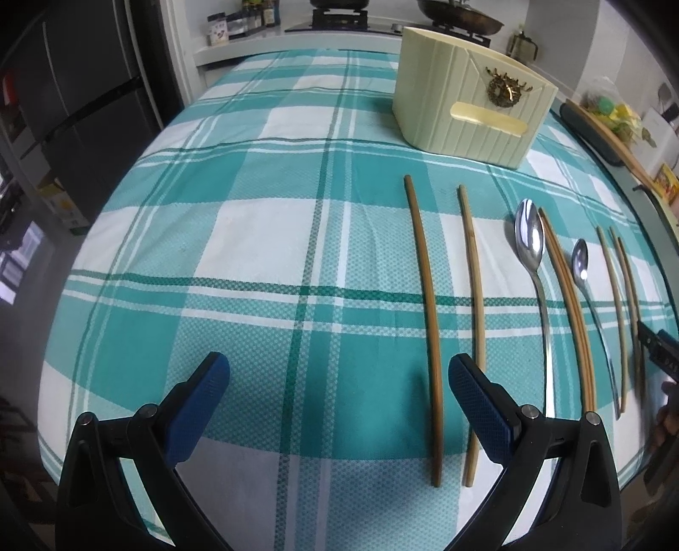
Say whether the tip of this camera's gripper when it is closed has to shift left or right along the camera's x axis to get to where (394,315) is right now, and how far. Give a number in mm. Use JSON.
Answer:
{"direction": "right", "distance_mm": 34}

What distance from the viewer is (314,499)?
0.10 meters

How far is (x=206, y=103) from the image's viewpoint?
0.32m

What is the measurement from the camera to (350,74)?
36.9 cm

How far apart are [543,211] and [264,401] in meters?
0.29

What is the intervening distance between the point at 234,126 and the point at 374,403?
32.3cm

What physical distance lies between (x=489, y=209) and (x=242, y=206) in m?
0.21

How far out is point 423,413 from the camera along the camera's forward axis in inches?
4.86

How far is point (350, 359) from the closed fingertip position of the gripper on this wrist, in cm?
1.4

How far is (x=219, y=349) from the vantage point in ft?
0.46

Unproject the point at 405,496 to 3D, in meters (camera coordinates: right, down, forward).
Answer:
(0.036, 0.113, 0.100)

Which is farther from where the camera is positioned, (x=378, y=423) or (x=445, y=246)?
(x=445, y=246)

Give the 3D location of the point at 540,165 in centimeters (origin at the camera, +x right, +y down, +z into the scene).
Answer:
(28.5, -16.2, 25.9)

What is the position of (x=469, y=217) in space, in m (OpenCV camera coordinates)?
(0.107, -0.052, 0.189)

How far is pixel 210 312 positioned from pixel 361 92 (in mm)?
366

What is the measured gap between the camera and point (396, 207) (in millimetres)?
196

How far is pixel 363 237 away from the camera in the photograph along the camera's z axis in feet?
0.59

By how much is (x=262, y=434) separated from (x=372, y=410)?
2.35 inches

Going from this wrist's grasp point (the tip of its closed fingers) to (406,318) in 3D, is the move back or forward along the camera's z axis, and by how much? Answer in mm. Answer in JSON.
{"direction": "forward", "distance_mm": 21}

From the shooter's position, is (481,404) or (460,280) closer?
(481,404)

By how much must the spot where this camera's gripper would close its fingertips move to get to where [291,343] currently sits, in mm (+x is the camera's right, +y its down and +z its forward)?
(-25, 0, 12)

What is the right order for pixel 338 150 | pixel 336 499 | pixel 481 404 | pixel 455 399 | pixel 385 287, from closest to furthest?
pixel 481 404
pixel 336 499
pixel 455 399
pixel 385 287
pixel 338 150

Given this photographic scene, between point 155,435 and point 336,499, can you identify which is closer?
point 155,435

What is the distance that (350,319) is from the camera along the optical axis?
0.15 metres

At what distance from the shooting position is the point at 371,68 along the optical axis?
397 mm

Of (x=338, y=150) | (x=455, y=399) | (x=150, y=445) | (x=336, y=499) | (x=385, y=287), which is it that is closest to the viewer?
(x=150, y=445)

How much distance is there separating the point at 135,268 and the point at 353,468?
0.21m
